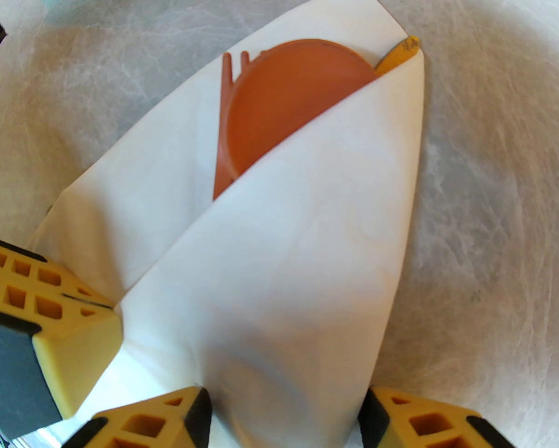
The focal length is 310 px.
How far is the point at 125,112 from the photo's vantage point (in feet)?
0.305

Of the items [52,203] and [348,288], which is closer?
[348,288]

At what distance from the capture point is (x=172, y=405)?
7.1cm

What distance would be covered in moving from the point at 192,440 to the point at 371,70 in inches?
4.35

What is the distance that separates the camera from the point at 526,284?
7.7cm

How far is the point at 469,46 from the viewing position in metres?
0.075

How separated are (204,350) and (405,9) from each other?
128 millimetres

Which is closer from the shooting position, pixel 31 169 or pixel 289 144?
pixel 289 144

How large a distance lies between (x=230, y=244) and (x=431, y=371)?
0.075m

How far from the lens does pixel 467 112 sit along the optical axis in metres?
0.077

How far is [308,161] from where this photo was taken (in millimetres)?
71

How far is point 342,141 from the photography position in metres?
0.070

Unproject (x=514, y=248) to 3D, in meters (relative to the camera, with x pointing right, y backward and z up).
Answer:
(0.076, -0.077, -0.007)

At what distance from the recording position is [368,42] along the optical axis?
3.15 inches

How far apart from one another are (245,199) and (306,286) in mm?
25

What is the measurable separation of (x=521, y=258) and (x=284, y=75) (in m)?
0.093

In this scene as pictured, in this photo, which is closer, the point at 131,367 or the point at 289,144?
the point at 289,144

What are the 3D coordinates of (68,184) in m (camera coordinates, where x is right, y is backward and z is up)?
(-0.083, -0.098, 0.017)

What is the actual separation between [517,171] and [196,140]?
104mm

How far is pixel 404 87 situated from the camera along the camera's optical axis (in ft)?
0.226

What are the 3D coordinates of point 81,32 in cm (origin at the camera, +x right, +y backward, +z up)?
(-9.2, -9.6, 9.1)
